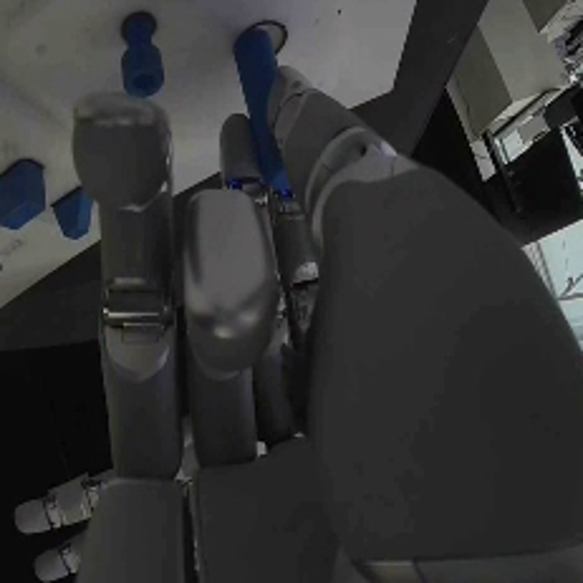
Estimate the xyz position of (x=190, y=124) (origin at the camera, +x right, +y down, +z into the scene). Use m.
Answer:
(-0.054, -0.067, 0.165)

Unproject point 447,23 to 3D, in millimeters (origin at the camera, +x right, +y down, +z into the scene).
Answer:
(95, -136, 170)

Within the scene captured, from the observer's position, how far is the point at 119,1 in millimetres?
84

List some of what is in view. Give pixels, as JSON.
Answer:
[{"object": "slim blue peg", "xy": [263, 107]}]

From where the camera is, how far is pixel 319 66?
0.16m

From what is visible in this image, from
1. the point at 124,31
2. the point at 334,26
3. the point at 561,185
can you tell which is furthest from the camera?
the point at 561,185

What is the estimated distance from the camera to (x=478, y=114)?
1.21m

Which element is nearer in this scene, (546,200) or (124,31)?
(124,31)

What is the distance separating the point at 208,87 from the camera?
14.3 centimetres

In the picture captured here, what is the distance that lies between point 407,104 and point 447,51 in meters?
0.07

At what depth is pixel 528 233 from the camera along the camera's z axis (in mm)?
1256

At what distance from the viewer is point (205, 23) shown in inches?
4.23

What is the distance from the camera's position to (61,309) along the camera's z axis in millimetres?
343

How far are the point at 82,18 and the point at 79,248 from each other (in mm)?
191

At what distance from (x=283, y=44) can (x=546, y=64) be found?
165.6 centimetres

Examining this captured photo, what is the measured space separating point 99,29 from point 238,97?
80 mm

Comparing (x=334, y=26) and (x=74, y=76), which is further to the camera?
(x=334, y=26)

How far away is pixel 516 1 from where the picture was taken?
102.0 centimetres
